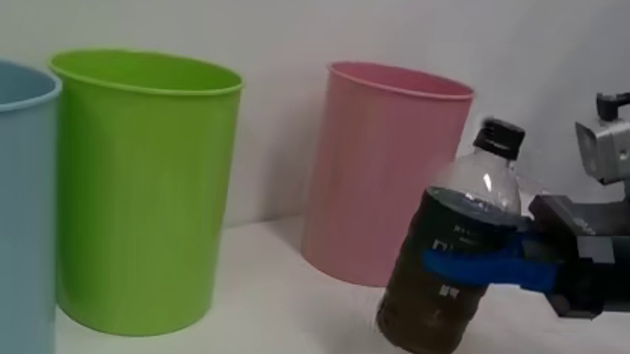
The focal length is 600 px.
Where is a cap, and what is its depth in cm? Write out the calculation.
Pixel: (496, 136)
Endpoints: (480, 130), (521, 146)
Size in the image = sqrt((521 - 480)^2 + (146 - 130)^2) = 44 px
Real size ≈ 2.9 cm
Distance from the camera = focal length * real size / size in the image = 600 * 2.9 / 44 = 39.5 cm
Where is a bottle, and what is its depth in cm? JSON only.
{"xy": [481, 200], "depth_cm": 40.1}
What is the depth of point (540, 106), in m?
0.943
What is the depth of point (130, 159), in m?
0.419
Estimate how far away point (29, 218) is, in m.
0.360
